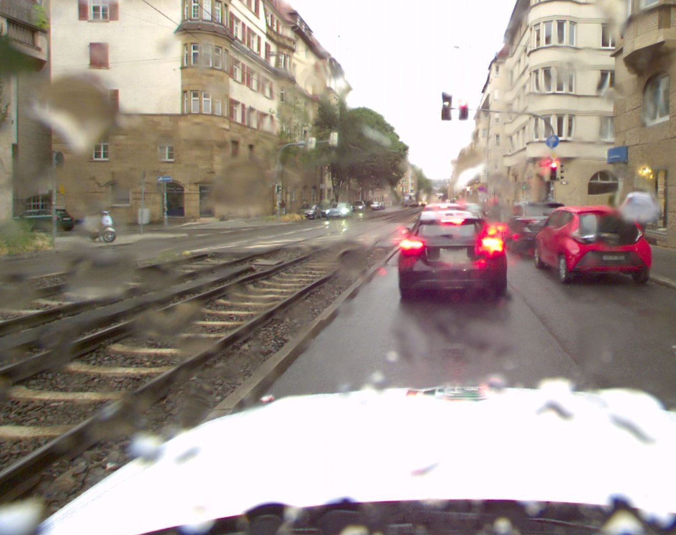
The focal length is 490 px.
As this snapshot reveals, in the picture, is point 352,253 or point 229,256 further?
point 352,253

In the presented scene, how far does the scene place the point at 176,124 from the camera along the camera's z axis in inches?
1442

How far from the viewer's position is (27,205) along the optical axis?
41.5 meters

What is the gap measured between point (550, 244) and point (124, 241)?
53.1 feet

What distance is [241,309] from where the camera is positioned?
834 cm

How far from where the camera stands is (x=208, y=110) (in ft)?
118

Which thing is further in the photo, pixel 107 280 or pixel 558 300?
pixel 107 280

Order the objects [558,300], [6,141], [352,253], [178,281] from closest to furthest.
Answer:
[558,300]
[178,281]
[352,253]
[6,141]

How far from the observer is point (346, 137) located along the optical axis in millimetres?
56600

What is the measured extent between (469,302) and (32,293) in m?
7.38

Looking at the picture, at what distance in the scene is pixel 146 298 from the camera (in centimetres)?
857

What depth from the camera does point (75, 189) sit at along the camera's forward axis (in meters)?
38.8

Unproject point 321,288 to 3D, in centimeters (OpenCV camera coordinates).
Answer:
(-22, 37, 963)

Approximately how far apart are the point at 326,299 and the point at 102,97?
118 ft

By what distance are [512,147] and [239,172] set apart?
24.9m

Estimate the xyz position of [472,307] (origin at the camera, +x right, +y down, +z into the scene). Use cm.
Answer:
(212, 62, 749)

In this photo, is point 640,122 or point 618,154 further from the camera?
point 618,154

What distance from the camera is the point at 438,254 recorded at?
7.55 metres

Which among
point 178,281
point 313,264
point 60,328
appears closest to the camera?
point 60,328

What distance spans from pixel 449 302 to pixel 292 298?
2550mm

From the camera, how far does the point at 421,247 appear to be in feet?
24.9

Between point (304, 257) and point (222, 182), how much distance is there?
2532 cm

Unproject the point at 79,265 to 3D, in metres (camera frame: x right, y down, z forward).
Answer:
(-6.09, -0.16, 13.63)
